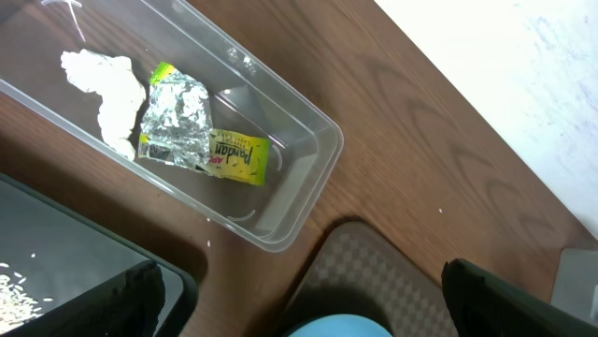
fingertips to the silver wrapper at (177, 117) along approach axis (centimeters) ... 21.8
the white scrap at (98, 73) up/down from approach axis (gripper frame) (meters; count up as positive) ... 0.030
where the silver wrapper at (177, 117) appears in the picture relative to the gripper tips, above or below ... above
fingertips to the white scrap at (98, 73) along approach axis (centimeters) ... 21.1
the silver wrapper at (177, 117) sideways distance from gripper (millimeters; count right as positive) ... -121
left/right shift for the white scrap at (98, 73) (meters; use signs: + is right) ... -0.183
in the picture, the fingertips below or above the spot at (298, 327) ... above
